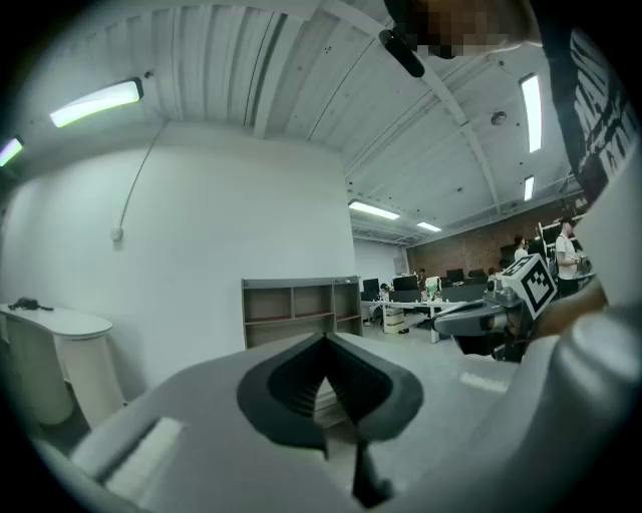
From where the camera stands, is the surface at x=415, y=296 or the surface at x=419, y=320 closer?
the surface at x=415, y=296

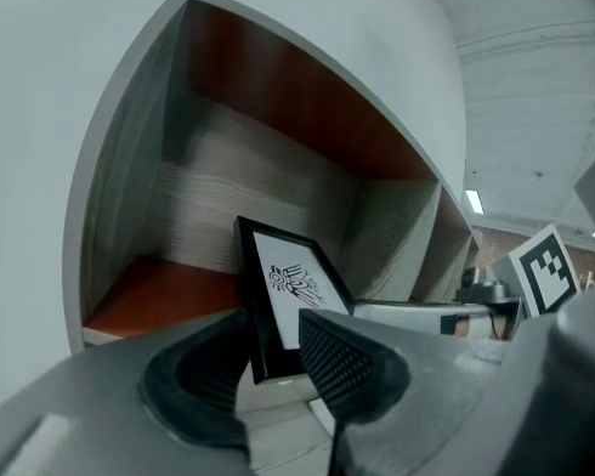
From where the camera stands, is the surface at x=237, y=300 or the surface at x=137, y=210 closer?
the surface at x=137, y=210

